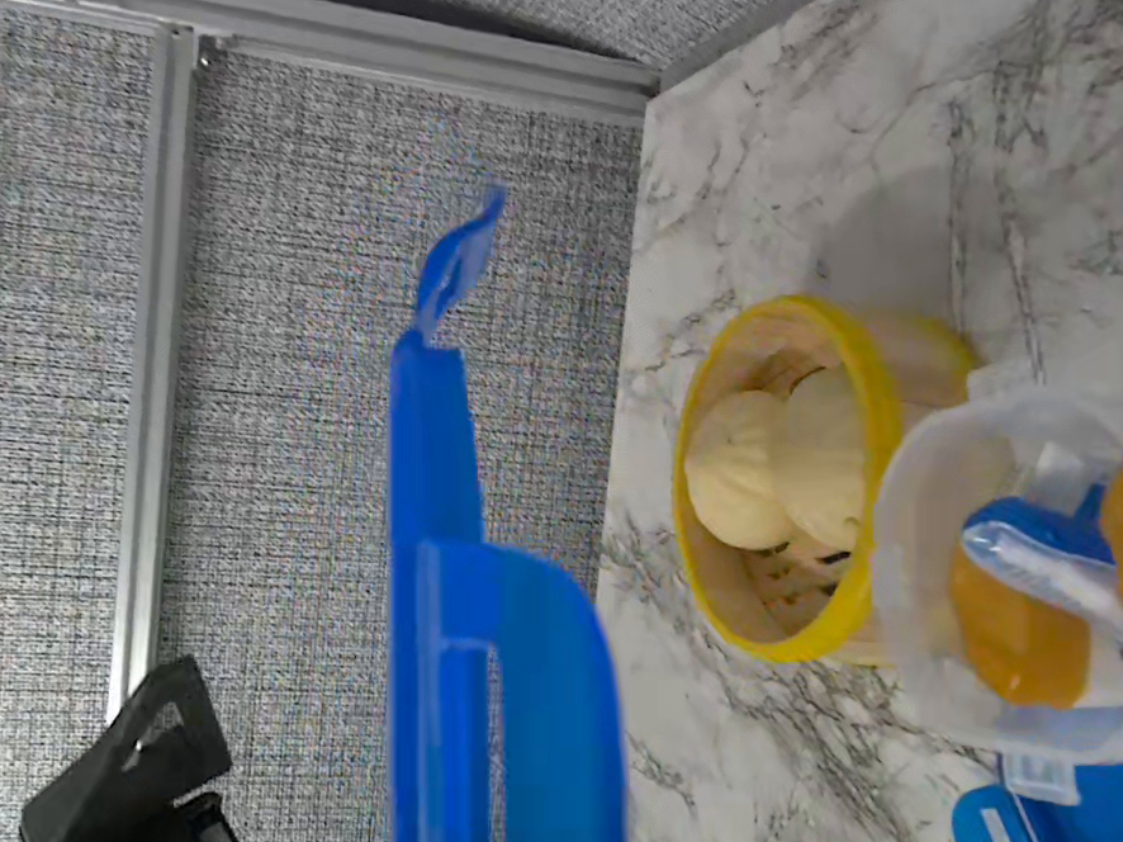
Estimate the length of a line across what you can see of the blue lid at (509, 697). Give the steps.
Actual size ≈ 2.2 cm
Edge pixels: (390, 699), (616, 696)
Size in the image = √((616 - 390)² + (699 - 696)²) = 226 px
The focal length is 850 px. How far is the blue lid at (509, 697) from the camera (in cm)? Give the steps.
Depth = focal length · actual size / size in the image = 850 · 2.2 / 226 = 8.3 cm
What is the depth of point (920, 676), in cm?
22.1
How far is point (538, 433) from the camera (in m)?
0.792
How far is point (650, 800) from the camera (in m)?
0.624
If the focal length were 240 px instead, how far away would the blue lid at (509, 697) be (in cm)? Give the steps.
Depth = focal length · actual size / size in the image = 240 · 2.2 / 226 = 2.3 cm
